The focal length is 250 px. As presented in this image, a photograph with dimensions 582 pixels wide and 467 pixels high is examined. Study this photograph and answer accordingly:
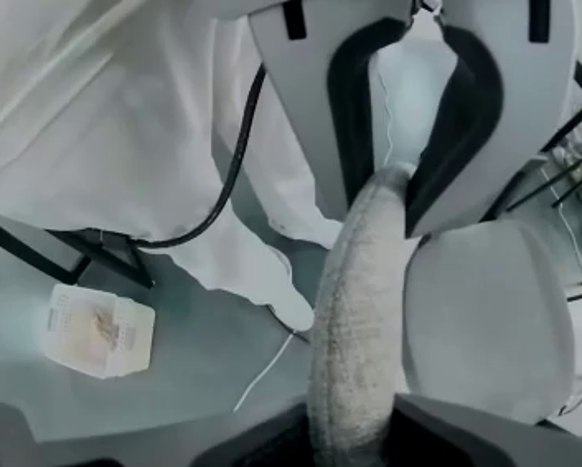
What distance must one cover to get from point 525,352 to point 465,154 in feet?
1.66

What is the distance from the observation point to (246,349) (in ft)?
2.70

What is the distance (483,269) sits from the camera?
38.9cm

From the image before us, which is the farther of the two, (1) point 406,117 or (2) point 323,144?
(1) point 406,117

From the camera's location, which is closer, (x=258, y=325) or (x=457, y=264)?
(x=457, y=264)

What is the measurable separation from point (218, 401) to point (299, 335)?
372 millimetres

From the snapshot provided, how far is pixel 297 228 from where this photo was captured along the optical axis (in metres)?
0.84

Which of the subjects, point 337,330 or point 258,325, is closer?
point 337,330

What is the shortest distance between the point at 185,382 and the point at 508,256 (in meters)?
1.06

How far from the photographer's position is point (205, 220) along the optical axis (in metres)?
0.38

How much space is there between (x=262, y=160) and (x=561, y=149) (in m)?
1.63

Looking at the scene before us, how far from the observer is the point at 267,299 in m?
0.77

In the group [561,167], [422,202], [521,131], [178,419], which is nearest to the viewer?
[521,131]

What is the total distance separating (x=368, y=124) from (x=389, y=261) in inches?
2.09

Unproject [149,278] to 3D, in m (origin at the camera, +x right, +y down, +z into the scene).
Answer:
(-0.569, 0.160, 0.972)

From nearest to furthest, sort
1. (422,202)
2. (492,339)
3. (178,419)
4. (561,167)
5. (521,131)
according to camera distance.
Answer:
1. (521,131)
2. (422,202)
3. (492,339)
4. (178,419)
5. (561,167)

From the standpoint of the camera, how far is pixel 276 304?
0.80 meters

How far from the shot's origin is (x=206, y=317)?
0.89 metres

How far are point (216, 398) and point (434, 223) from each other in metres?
0.95

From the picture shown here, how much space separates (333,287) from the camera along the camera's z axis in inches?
3.34

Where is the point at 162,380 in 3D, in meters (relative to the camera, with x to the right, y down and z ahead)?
(-0.506, 0.515, 0.829)

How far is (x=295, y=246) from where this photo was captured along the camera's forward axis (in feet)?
3.11

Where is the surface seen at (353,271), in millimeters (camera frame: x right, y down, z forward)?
(22, 14, 88)
